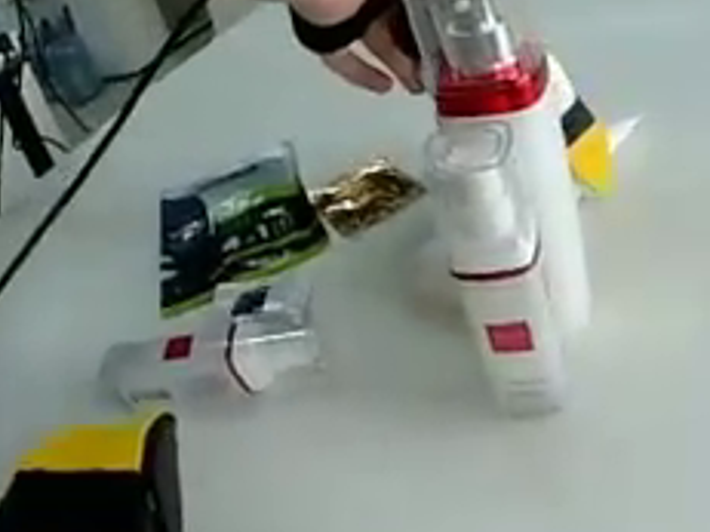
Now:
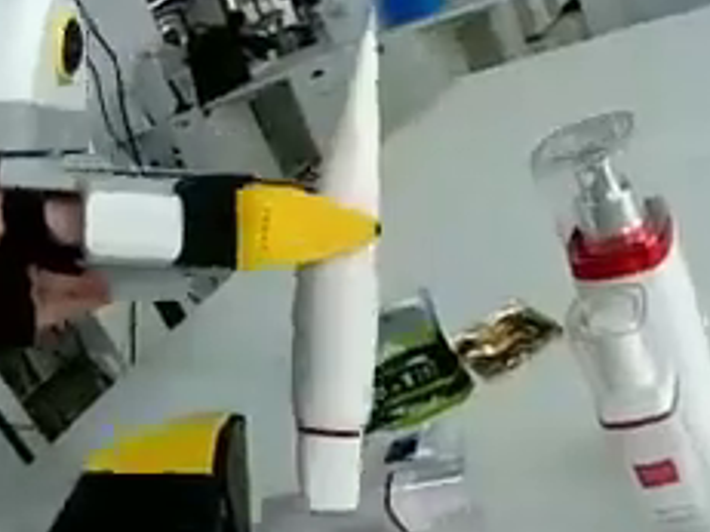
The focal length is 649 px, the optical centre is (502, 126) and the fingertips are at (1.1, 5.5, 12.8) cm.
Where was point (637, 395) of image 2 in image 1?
[494, 244]
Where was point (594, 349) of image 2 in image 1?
[450, 189]
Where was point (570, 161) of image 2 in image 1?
out of view
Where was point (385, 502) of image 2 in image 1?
[226, 356]
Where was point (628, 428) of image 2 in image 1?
[481, 282]
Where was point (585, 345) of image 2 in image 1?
[441, 185]
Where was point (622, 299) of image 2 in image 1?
[484, 134]
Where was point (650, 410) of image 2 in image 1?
[506, 262]
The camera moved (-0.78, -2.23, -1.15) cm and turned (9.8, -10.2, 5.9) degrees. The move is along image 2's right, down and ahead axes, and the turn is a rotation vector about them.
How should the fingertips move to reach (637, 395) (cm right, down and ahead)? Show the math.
Same point in image 1: (494, 244)
Lens distortion: too large to triangulate
Estimated depth ≈ 20.0 cm
Right of the camera ≈ 4.5 cm
Down from the camera ≈ 9.0 cm
From the fingertips = (right, down, depth) - fingertips = (4.5, 9.0, 20.0) - (1.1, 5.5, 12.8) = (3.4, 3.5, 7.2) cm
Between the fingers? no
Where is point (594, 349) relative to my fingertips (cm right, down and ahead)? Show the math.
Same point in image 1: (450, 189)
Lens distortion: too large to triangulate
Estimated depth ≈ 20.2 cm
Right of the camera ≈ 3.0 cm
Down from the camera ≈ 7.3 cm
From the fingertips = (right, down, depth) - fingertips = (3.0, 7.3, 20.2) - (1.1, 5.5, 12.8) = (1.9, 1.8, 7.4) cm
Between the fingers? no
